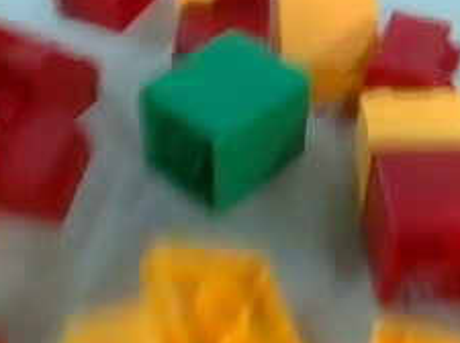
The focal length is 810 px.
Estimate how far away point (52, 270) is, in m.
0.223
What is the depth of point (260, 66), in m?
0.240
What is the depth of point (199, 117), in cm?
22.2
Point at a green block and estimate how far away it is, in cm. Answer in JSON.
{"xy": [225, 117], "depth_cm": 22.2}
